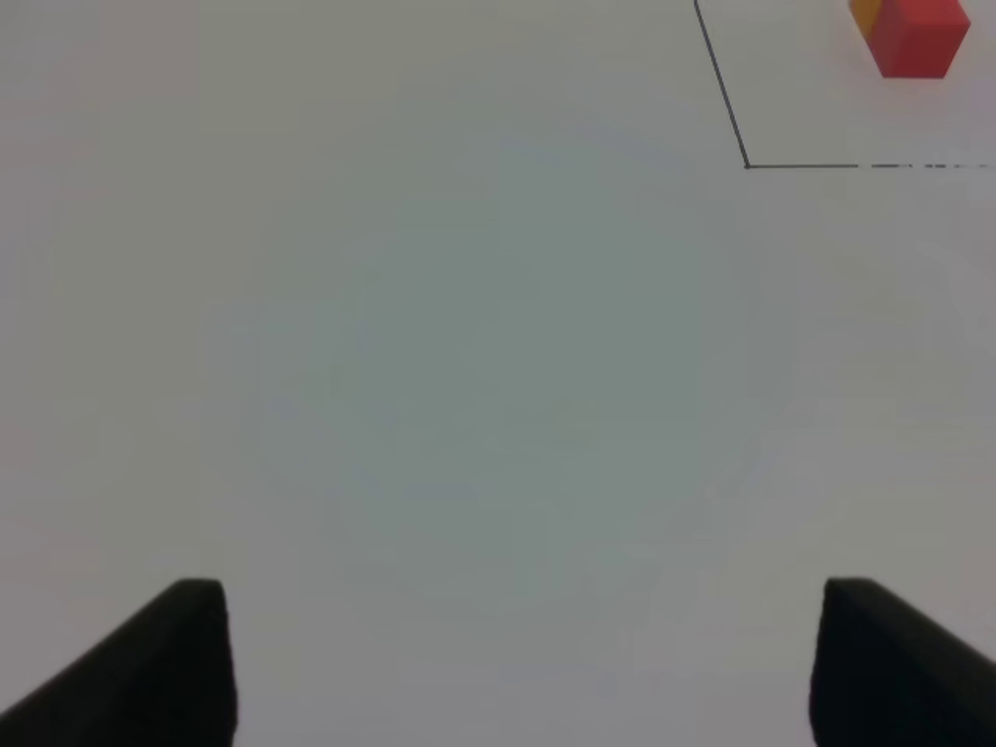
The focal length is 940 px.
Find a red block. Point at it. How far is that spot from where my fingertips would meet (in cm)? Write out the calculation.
Where the fingertips would meet: at (532, 609), depth ≈ 12.4 cm
Red block: at (918, 35), depth ≈ 55.4 cm
Forward = object depth - fingertip depth = 55.4 - 12.4 = 43.0 cm
Right of the fingertips ≈ 23.6 cm
Down from the fingertips ≈ -23.0 cm
Total distance = √(forward² + right² + down²) = √(43.0² + 23.6² + (-23.0)²) = 54.2 cm
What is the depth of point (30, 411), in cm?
40.3
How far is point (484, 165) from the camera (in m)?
0.515
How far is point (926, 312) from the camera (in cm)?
46.7
